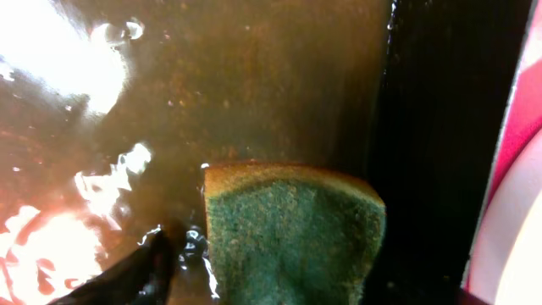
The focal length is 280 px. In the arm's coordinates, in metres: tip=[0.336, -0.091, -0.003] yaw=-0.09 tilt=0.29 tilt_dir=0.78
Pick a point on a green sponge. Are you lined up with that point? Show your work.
Green sponge: pixel (292, 237)
Where the gripper would land: (269, 250)
Error right in the image: about 0.005 m
Error up in the image: about 0.011 m
Image right, in the arm's axes = (cos(yaw), sin(yaw)) = (cos(-0.09), sin(-0.09)) = (0.996, -0.090)
Image up, in the arm's axes = (-sin(yaw), cos(yaw)) = (0.090, 0.996)
Move = error right * image right + error up * image up = 0.005 * (0.996, -0.090) + 0.011 * (0.090, 0.996) = (0.006, 0.011) m
New position = tip + move = (0.336, -0.091) + (0.006, 0.011) = (0.342, -0.080) m
Distance to move = sqrt(0.006^2 + 0.011^2) = 0.013 m
Lined up (within 0.02 m)? 0.013 < 0.02, so yes
